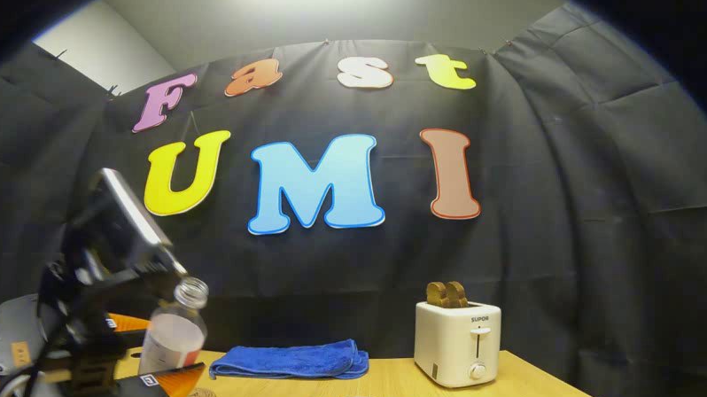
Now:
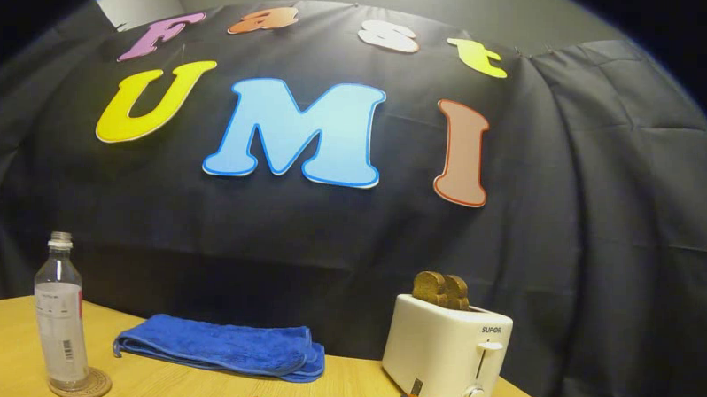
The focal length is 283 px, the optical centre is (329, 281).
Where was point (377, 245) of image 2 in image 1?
[395, 268]
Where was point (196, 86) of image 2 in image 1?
[220, 157]
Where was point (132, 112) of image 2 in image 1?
[173, 186]
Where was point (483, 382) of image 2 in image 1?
[484, 360]
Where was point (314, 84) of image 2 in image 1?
[315, 142]
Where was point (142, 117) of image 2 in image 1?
[184, 190]
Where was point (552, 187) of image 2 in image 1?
[537, 183]
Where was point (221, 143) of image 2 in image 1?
[257, 208]
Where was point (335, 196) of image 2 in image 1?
[355, 235]
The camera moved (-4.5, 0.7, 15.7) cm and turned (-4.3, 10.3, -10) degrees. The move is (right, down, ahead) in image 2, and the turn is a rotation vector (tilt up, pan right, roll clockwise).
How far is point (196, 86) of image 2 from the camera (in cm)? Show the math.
In image 1: (220, 157)
Lens distortion: too large to triangulate
Depth by eye ≈ 46.1 cm
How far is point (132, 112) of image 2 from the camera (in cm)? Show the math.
In image 1: (173, 186)
Lens distortion: too large to triangulate
Depth by eye ≈ 43.4 cm
